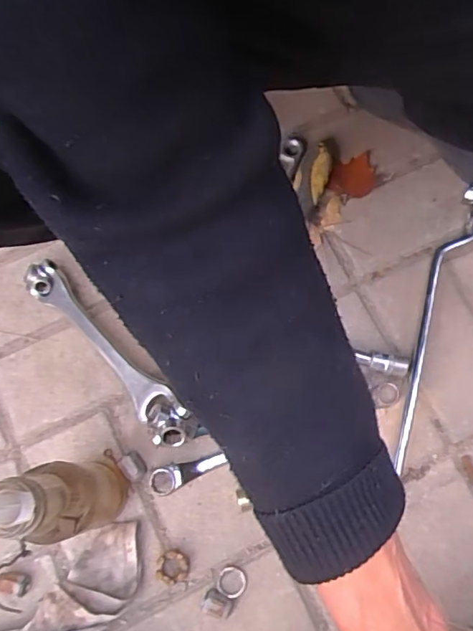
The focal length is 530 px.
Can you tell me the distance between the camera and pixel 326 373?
25.0cm

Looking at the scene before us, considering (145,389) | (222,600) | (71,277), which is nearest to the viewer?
(222,600)

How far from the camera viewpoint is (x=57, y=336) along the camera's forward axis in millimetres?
569

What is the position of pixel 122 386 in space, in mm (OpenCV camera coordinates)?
(-117, 74, 558)

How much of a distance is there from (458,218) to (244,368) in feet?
1.527

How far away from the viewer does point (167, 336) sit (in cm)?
24.0

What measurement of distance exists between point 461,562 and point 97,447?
0.375 m

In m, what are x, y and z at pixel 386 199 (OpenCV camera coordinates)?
(0.172, -0.132, 0.615)

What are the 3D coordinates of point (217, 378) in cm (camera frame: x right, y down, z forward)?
(-0.8, 2.9, 24.1)

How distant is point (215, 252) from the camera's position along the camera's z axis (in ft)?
0.751

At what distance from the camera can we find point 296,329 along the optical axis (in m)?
0.245

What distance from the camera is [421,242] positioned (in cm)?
59.9

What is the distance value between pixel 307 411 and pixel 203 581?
344mm

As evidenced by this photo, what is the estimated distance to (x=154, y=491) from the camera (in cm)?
51.8

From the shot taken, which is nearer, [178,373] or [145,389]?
[178,373]

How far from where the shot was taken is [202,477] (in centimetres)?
52.7

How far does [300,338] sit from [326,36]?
21.5 centimetres

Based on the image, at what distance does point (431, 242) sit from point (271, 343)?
425 millimetres

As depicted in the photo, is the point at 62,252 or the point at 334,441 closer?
the point at 334,441

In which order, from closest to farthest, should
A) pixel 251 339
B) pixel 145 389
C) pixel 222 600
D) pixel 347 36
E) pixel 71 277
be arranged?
pixel 251 339, pixel 347 36, pixel 222 600, pixel 145 389, pixel 71 277

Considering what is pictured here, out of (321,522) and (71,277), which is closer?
(321,522)

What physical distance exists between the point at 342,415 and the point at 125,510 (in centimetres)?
34.6

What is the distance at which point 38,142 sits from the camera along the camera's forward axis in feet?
0.701
